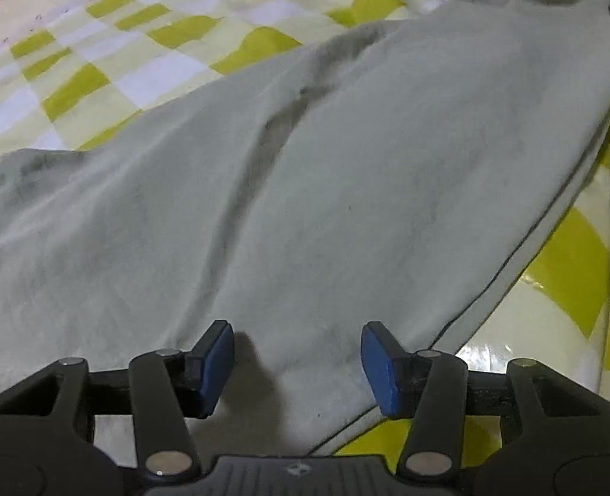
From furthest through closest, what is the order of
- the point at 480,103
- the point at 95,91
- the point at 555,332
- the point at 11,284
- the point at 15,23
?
the point at 15,23
the point at 95,91
the point at 480,103
the point at 11,284
the point at 555,332

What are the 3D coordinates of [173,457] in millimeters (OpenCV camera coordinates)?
(-21, 34, 63)

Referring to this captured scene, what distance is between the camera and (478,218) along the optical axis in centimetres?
17.9

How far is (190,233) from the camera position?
188mm

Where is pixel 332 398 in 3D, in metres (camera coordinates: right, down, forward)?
(0.009, 0.049, 0.139)

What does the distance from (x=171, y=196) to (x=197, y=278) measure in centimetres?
4.8

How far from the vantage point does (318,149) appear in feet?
0.674

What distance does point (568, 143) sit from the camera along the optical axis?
0.191m

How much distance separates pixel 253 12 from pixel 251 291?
0.884ft

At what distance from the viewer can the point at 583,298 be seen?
0.513ft

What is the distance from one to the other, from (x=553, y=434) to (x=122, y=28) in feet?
1.533

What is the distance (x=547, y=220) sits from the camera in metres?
0.176

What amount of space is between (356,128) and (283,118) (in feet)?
0.120

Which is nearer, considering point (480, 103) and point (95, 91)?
point (480, 103)

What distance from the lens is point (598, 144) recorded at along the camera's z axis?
0.195 m

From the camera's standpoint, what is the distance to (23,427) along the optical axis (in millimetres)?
61

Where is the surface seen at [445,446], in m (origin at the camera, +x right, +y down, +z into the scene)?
(0.023, 0.033, 0.067)

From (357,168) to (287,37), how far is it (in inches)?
5.54

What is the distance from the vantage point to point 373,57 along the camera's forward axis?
235mm

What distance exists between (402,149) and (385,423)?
12.4 cm

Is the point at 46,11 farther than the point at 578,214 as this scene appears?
Yes

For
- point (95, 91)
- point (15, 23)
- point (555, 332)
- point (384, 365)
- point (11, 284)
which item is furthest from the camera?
point (15, 23)

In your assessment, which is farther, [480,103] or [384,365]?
[480,103]
